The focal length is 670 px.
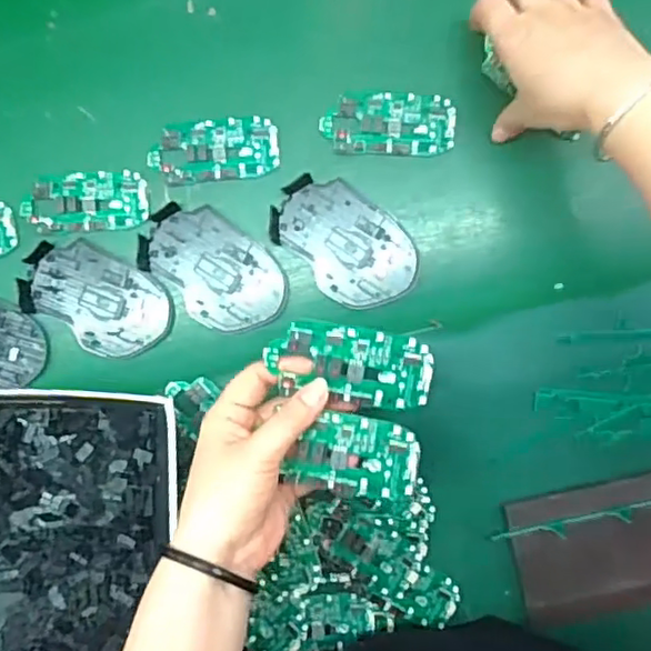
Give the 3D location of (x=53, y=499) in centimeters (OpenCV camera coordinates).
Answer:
(-19.5, 12.5, 46.9)

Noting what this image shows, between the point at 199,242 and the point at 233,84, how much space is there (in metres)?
0.127

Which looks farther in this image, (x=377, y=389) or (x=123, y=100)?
(x=123, y=100)

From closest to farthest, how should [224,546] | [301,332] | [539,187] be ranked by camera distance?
[224,546] < [301,332] < [539,187]

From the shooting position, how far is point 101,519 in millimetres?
478

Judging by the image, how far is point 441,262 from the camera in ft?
1.663

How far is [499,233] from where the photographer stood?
503mm

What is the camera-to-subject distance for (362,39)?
52.3 cm

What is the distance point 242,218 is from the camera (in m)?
0.509

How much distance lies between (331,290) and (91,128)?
22.9cm

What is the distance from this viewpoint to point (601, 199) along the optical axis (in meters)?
0.499

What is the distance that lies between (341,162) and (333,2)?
128mm

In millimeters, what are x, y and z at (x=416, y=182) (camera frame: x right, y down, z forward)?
(67, -106, 505)

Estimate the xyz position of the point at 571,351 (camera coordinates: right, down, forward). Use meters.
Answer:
(0.181, 0.020, 0.501)

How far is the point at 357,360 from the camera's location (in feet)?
1.304

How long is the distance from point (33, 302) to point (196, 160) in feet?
0.550

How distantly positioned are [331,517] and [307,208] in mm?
228

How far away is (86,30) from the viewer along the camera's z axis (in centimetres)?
51.4

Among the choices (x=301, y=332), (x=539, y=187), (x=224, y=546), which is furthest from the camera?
(x=539, y=187)

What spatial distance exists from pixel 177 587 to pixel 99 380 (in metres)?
0.217

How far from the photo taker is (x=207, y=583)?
0.347 metres

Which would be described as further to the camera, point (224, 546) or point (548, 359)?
point (548, 359)

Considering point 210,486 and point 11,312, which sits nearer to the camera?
point 210,486
